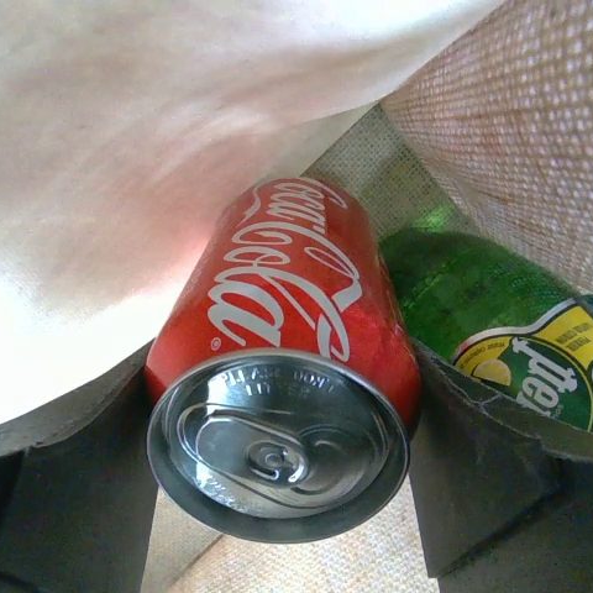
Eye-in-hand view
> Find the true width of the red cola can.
57 mm
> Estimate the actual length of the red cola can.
100 mm
